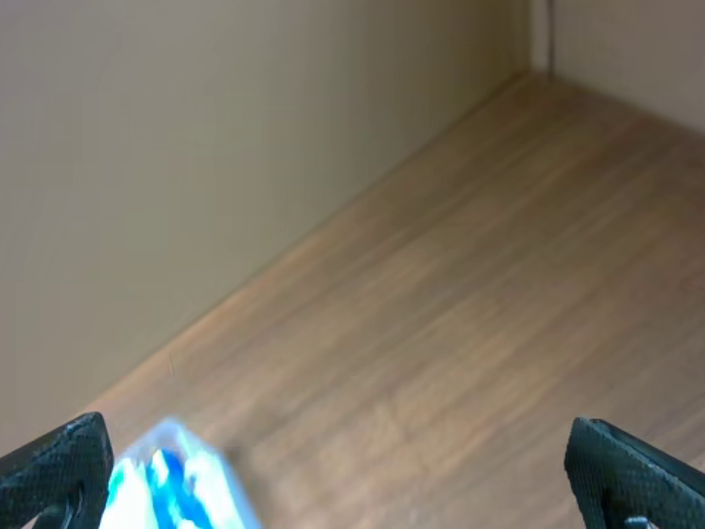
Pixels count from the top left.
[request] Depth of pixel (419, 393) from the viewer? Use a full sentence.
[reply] The distance from the camera to pixel (419, 393) is 51.6 cm.
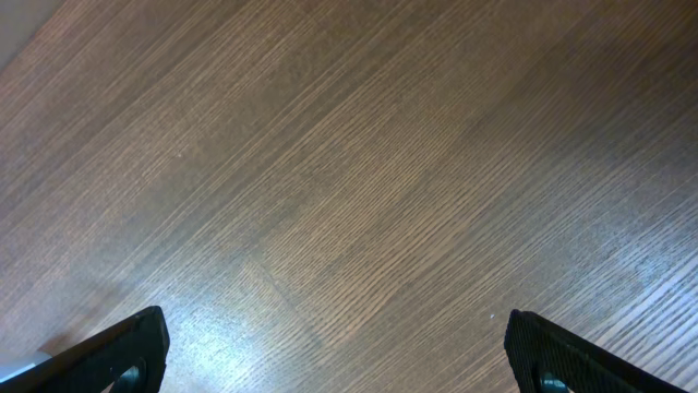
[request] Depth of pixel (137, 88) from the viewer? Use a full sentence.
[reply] The distance from the camera to pixel (137, 88) is 30.9 cm.
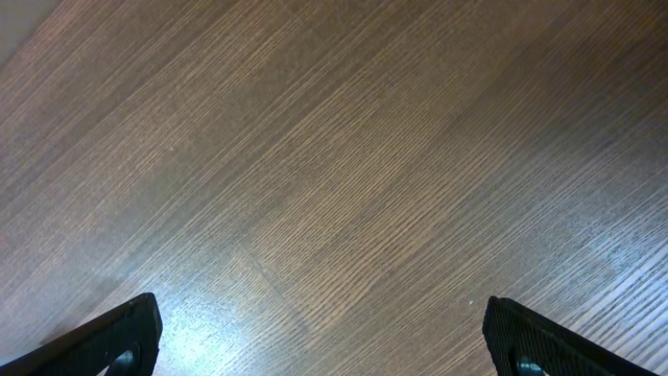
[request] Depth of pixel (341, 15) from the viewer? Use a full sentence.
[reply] The distance from the camera to pixel (341, 15) is 28.8 cm.
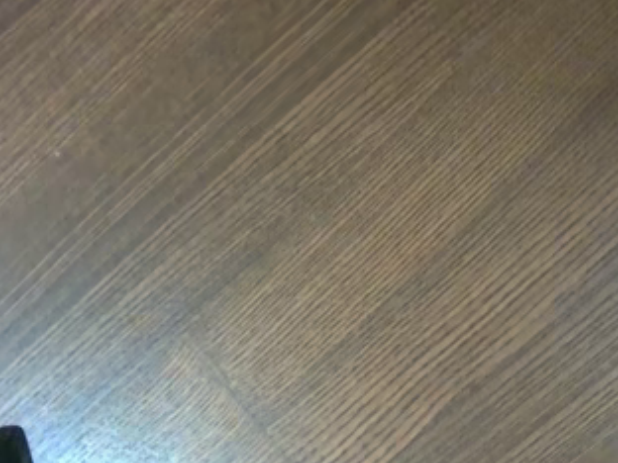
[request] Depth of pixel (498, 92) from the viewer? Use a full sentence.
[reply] The distance from the camera to pixel (498, 92) is 27.1 cm.
